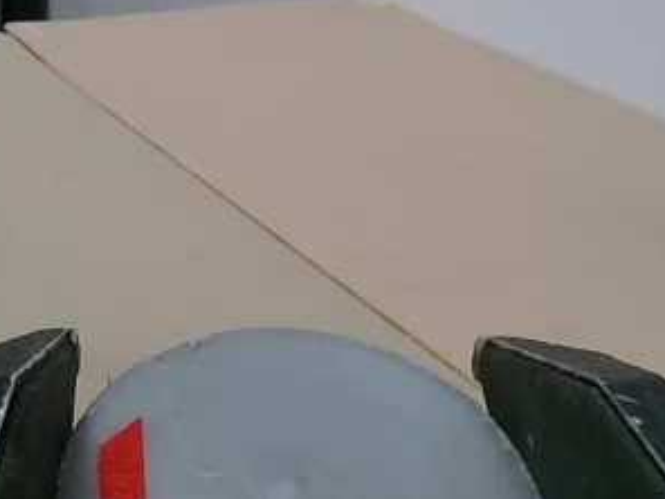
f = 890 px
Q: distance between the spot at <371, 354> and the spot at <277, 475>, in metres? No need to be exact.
0.02 m.
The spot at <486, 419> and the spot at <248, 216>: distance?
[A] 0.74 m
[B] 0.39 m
B
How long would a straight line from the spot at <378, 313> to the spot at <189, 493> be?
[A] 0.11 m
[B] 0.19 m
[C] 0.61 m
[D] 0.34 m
D
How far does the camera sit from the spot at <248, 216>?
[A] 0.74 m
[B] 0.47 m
B
